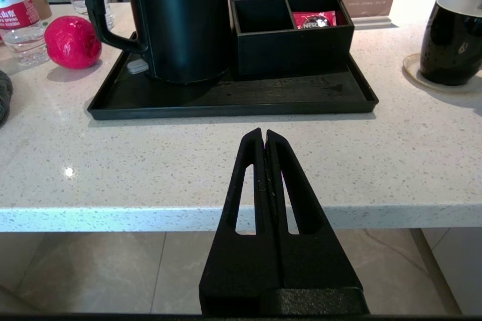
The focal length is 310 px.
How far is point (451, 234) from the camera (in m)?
0.960
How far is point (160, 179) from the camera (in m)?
0.315
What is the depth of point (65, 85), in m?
0.452
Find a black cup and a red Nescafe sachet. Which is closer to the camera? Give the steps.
Black cup: pixel (467, 31), depth ~ 35.5 cm
Red Nescafe sachet: pixel (309, 19), depth ~ 46.3 cm
Comparison: 35.5 < 46.3
Closer: black cup
